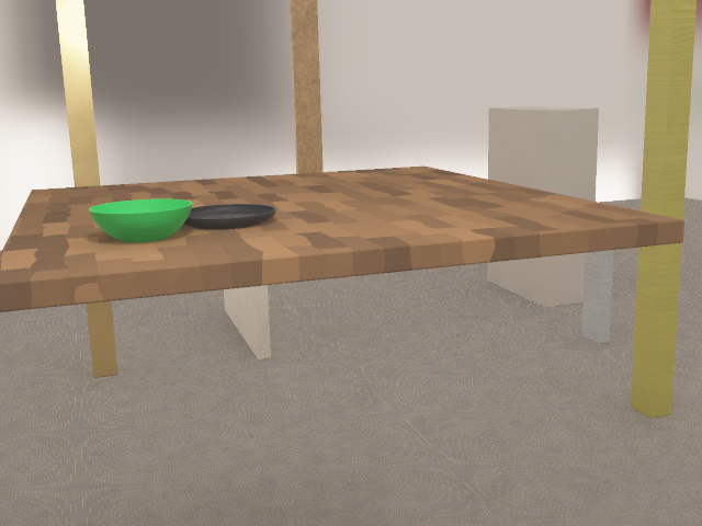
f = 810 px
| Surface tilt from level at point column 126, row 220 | 66 deg |
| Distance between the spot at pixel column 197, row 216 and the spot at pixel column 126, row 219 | 20 cm |
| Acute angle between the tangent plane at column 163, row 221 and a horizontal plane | 61 deg |
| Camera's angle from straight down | 78 deg |
